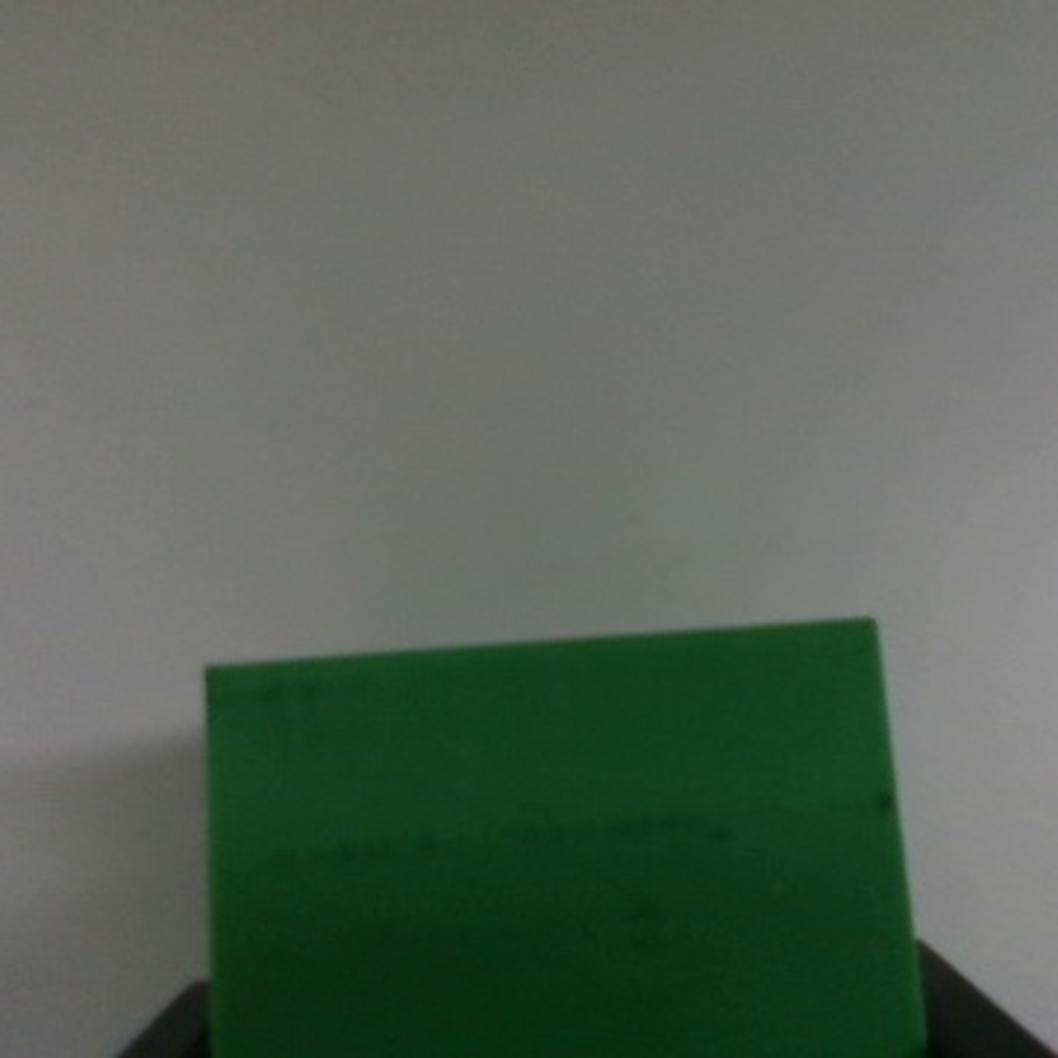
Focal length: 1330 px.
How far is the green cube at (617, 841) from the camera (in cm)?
9.1
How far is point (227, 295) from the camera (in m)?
0.162
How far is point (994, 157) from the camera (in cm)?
16.5
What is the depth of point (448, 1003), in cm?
9.0
